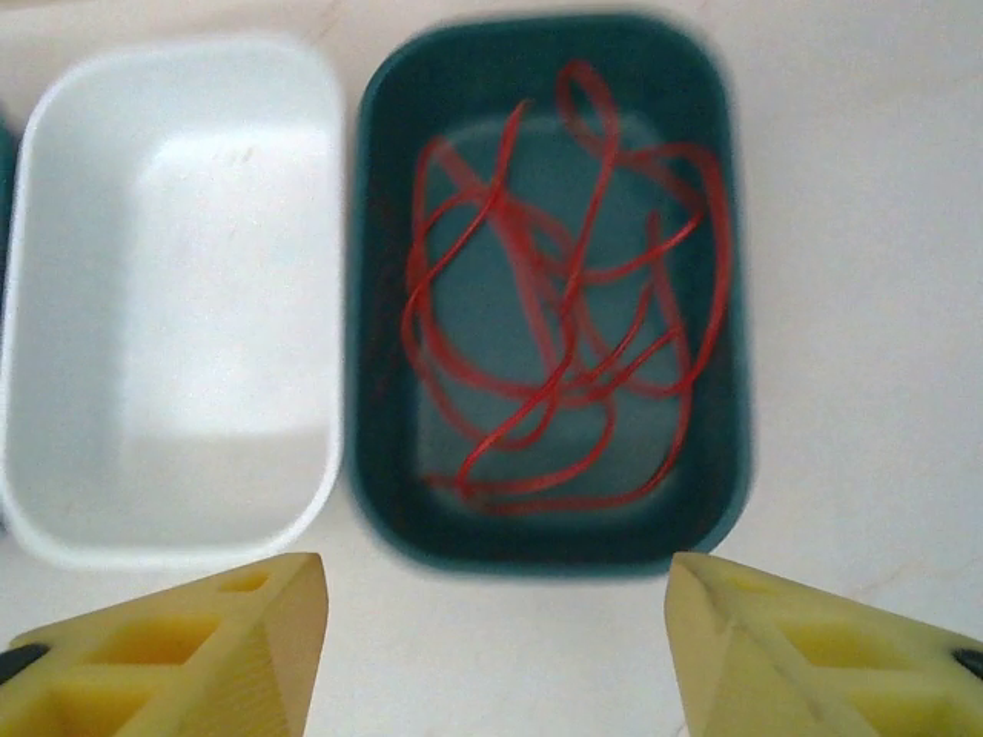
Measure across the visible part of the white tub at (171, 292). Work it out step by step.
Physical size ≈ 24.7 cm
Edge pixels: (167, 567), (176, 43)
Size in pixels = √((176 − 167)² + (567 − 43)²) = 524 px
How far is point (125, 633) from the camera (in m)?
0.069
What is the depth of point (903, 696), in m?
0.059
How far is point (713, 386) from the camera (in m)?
0.262
